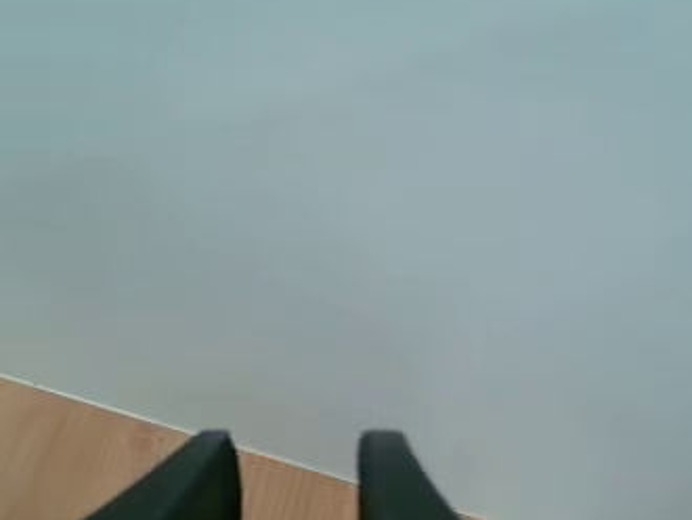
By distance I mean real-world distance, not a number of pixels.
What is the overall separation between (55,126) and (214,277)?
0.339ft

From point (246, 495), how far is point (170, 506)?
0.429 metres

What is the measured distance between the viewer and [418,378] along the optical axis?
0.429 metres

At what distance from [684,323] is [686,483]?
0.130m

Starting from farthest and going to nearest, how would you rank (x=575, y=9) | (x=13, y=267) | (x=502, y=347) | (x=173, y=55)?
(x=13, y=267) > (x=502, y=347) > (x=173, y=55) > (x=575, y=9)

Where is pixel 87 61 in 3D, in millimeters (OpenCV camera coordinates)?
(-105, -81, 335)

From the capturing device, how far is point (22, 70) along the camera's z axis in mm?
346

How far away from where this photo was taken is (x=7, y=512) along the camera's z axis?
0.465m

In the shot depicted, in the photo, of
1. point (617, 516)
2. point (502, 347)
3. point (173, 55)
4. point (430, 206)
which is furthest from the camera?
point (617, 516)

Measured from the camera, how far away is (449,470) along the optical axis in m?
0.483

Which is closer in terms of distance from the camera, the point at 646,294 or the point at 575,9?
the point at 575,9

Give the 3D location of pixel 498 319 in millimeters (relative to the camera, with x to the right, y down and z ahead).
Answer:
(73, 28, 385)

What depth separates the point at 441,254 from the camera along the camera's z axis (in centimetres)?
36.4

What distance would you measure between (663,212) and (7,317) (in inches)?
14.18

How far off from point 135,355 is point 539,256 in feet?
0.803

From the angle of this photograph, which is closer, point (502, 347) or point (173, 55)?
point (173, 55)

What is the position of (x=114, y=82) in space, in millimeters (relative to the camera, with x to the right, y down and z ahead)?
(-95, -73, 340)

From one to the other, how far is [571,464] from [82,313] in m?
0.285

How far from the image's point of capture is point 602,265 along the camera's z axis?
0.348 meters

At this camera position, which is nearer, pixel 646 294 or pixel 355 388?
pixel 646 294

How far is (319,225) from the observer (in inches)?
14.52

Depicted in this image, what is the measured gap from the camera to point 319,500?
503 millimetres

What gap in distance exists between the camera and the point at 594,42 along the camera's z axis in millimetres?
279
